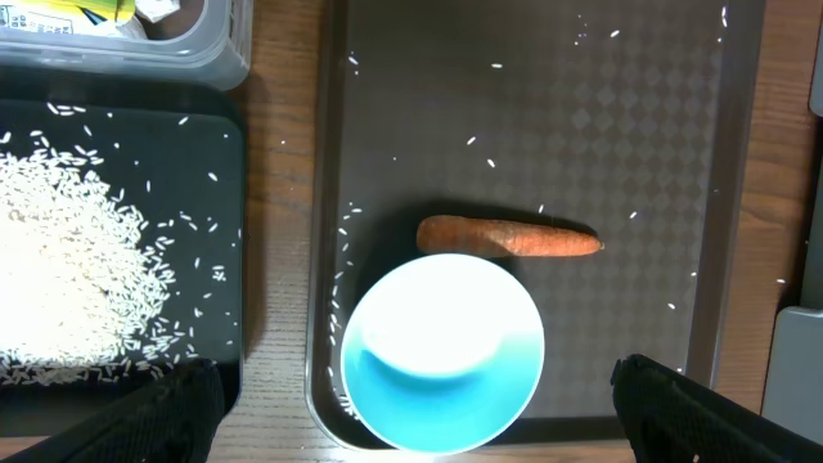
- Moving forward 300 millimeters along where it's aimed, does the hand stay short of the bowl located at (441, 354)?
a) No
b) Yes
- a) No
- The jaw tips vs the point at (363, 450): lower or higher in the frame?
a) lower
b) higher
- b) higher
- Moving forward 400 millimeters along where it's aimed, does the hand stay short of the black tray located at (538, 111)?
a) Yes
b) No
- b) No
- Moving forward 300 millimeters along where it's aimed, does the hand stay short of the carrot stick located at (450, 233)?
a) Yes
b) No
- b) No
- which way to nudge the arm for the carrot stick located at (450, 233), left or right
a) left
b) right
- b) right
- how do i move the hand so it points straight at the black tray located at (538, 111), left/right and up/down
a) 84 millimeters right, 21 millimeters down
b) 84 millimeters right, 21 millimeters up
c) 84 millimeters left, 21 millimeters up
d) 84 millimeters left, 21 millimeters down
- b) 84 millimeters right, 21 millimeters up
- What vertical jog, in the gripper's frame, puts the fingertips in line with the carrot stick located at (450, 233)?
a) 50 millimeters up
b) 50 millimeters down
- b) 50 millimeters down
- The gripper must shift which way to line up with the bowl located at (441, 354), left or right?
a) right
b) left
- a) right
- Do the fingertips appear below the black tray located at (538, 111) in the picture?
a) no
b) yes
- b) yes
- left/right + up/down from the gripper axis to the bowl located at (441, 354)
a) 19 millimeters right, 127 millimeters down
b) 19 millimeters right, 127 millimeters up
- a) 19 millimeters right, 127 millimeters down
